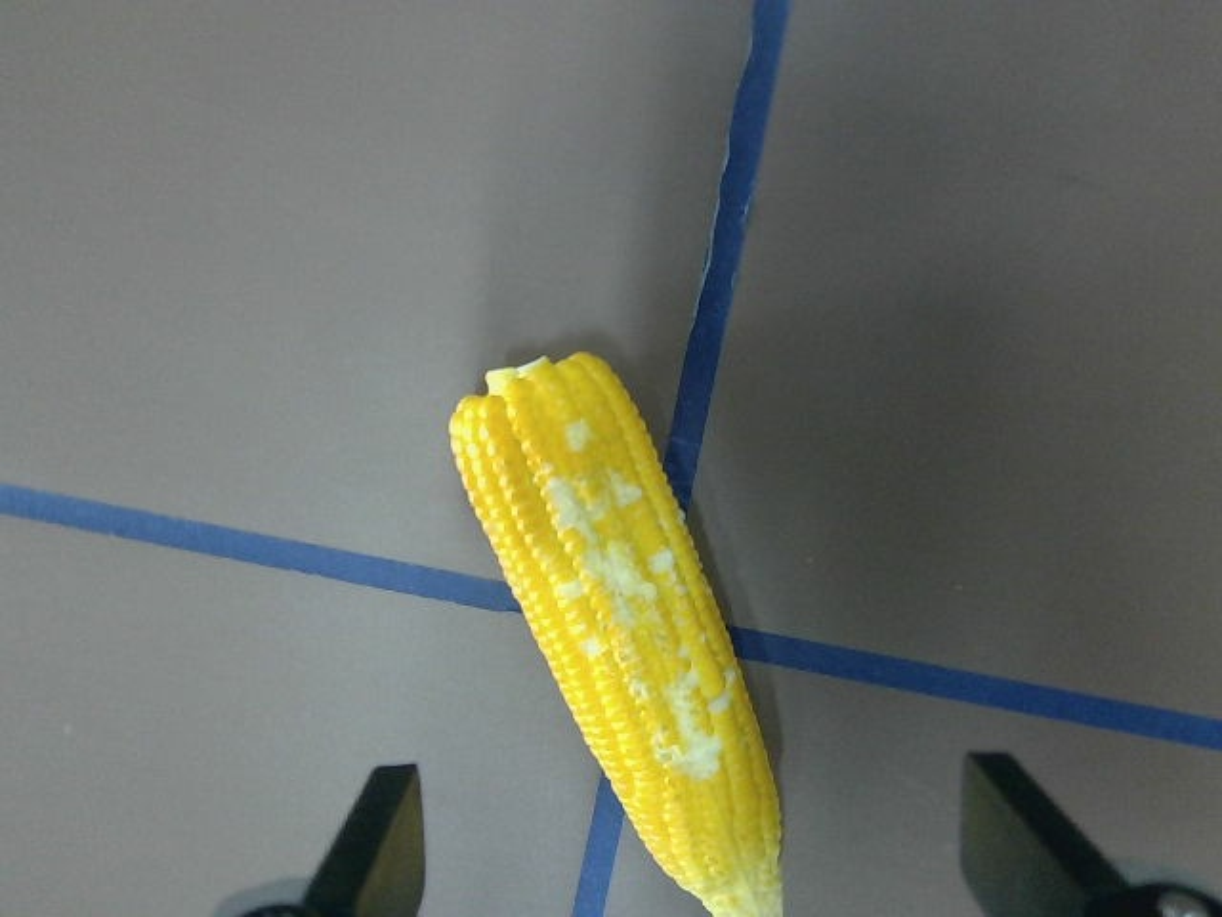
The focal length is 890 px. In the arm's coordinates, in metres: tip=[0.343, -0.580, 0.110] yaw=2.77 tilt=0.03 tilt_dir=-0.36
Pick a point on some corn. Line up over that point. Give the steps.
Corn: pixel (611, 650)
Going straight down, the gripper lands at: (673, 653)
Offset right in the picture ≈ -0.017 m
Offset up in the picture ≈ 0.001 m
Picture right, in the arm's axes = (cos(yaw), sin(yaw)) = (cos(2.77), sin(2.77)) = (-0.932, 0.363)
Picture up, in the arm's axes = (-sin(yaw), cos(yaw)) = (-0.363, -0.932)
Move = offset right * picture right + offset up * picture up = -0.017 * (-0.932, 0.363) + 0.001 * (-0.363, -0.932) = (0.015, -0.007) m
Goal = tip + move = (0.343, -0.580) + (0.015, -0.007) = (0.358, -0.587) m
Length of the move = sqrt(0.015^2 + (-0.007)^2) = 0.017 m
Lined up to begin with (within 0.02 m)? 0.017 < 0.02, so yes
